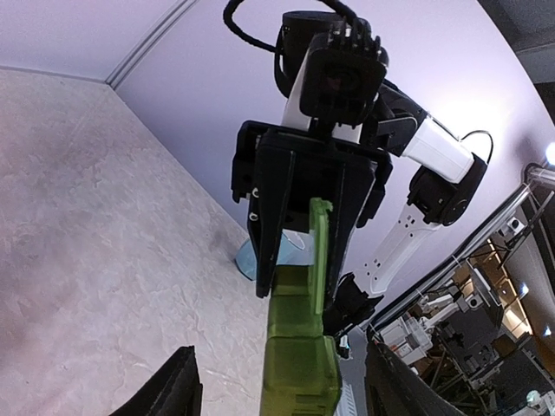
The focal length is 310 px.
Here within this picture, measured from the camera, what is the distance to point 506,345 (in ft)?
8.832

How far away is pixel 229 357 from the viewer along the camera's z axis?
1.129ft

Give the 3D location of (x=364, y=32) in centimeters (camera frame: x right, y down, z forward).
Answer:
(3.7, -7.6, 11.4)

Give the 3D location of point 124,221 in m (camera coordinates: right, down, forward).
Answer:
(-0.204, 0.017, 0.372)

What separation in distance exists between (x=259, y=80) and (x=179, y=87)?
0.206 meters

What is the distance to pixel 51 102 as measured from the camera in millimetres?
382

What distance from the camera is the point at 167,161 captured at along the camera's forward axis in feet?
2.059

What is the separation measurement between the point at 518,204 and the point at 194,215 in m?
0.906

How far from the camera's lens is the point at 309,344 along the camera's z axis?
0.100 metres

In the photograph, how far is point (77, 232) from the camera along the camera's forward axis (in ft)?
0.934

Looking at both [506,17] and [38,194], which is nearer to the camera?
[38,194]

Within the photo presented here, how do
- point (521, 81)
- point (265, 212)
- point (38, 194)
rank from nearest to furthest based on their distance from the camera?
point (265, 212), point (38, 194), point (521, 81)

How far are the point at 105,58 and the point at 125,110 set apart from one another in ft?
0.499

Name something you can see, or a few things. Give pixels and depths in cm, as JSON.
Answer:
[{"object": "thin lid", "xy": [319, 251], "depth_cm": 10.8}]

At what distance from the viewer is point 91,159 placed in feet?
1.294

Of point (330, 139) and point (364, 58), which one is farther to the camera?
point (330, 139)

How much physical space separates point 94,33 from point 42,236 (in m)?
0.490

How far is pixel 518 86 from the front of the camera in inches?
26.04
